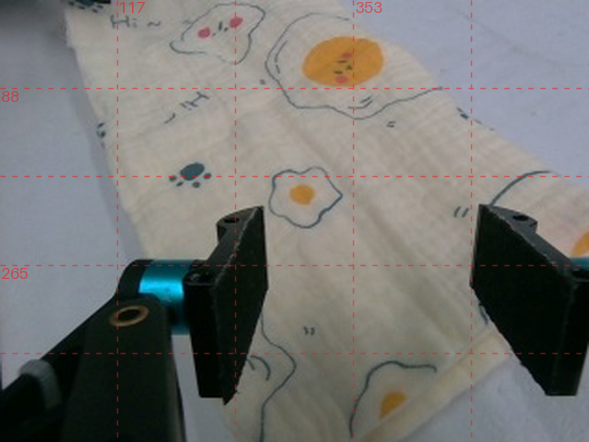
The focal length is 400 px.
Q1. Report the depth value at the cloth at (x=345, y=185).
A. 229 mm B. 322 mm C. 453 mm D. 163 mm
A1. D. 163 mm

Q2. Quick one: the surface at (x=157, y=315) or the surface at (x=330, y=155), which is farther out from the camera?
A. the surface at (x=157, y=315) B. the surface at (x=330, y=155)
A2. B. the surface at (x=330, y=155)

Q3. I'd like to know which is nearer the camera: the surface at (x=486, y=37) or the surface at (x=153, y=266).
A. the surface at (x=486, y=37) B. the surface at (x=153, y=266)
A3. B. the surface at (x=153, y=266)

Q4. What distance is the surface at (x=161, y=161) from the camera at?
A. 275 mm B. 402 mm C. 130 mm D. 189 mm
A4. D. 189 mm

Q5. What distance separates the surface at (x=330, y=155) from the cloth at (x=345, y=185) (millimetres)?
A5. 18 mm

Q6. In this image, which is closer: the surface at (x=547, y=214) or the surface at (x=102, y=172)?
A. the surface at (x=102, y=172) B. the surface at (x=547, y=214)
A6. B. the surface at (x=547, y=214)

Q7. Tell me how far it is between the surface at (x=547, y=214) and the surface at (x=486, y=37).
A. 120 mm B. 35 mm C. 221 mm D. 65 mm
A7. A. 120 mm

